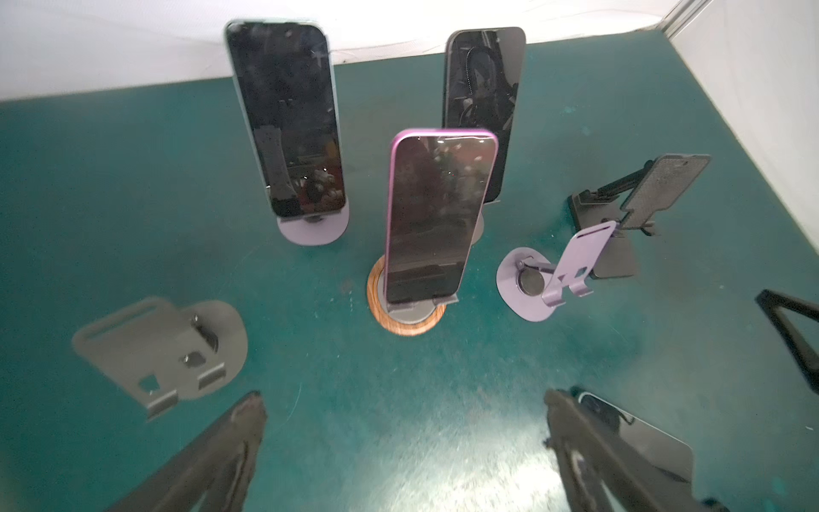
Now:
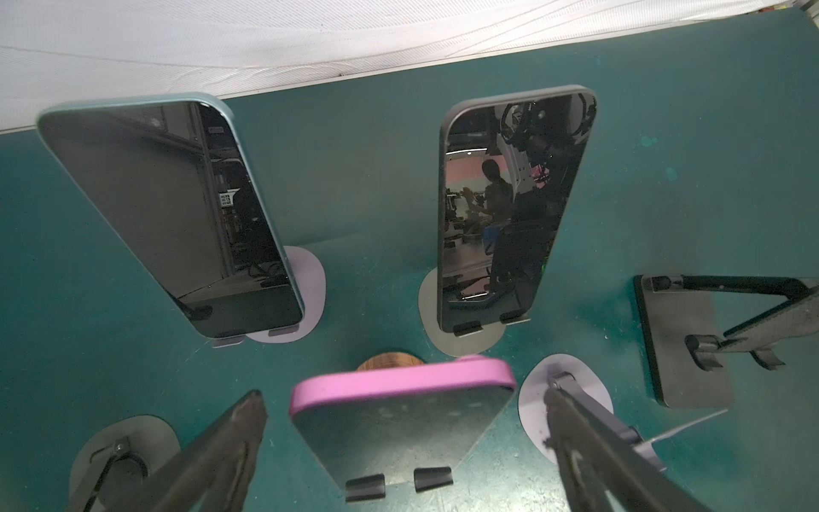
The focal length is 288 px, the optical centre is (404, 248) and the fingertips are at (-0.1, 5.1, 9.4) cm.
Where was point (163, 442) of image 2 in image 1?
[228, 318]
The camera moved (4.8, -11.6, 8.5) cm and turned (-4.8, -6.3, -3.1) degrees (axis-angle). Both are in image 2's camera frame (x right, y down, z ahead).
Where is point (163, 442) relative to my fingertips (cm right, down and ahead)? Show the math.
Match in image 1: (228, 318)
Lens distortion: small
Without the rotation = (228, 318) rotated by (4.8, 6.3, 3.1) degrees = (269, 282)
Parallax in y = 282 - 442 = -160 px
Pixels from centre = 282 - 248 = 34 px
Depth = (focal length * move down - pixels from centre * move ahead) / parallax = (288 * (-11.6) - 34 * 8.5) / (-160) = (-3340.8 - 289) / (-160) = -3629.8 / (-160) = 22.7 cm
Right of the camera ≈ -19.2 cm
Down from the camera ≈ 14.4 cm
Offset = (right, down, depth) - fingertips = (-19.2, 14.4, 22.7) - (-0.1, 5.1, 9.4) = (-19.1, 9.3, 13.3) cm
Between the fingers? no
